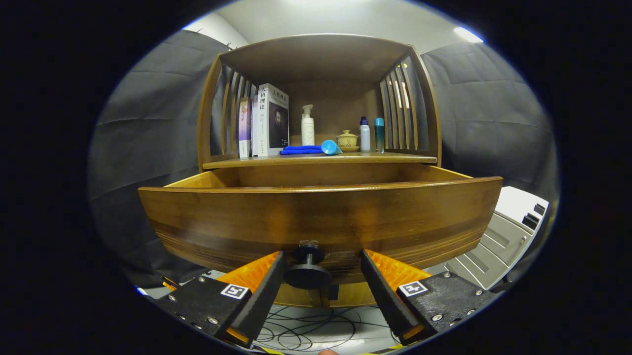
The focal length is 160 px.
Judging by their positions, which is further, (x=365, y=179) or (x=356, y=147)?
(x=356, y=147)

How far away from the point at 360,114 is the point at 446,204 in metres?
0.582

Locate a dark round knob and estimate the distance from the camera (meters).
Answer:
(307, 275), 0.114 meters

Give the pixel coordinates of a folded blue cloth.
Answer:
(301, 151)

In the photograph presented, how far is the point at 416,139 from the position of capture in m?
0.369

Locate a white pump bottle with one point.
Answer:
(307, 125)

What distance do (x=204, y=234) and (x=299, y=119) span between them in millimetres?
596

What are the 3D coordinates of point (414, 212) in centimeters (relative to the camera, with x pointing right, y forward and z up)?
(8.8, 13.3, -3.1)

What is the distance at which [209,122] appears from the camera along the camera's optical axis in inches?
11.73

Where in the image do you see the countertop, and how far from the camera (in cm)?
(395, 159), 28.6 cm

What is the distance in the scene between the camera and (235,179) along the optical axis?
1.327 ft

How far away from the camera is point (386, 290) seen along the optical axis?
70 mm

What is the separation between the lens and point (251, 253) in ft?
0.487

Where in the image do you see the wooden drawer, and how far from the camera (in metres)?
(321,217), 0.133 metres

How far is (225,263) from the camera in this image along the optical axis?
156mm

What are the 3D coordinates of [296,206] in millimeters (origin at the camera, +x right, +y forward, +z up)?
(-20, 130, -21)

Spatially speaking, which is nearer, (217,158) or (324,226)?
(324,226)

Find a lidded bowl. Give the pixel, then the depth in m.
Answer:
[347,139], 0.496 m

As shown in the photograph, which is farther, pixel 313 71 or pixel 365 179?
pixel 313 71

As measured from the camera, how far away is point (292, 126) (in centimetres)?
61.6

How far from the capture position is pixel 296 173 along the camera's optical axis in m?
0.408

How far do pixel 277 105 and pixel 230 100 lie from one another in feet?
0.527

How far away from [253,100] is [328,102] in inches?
11.99
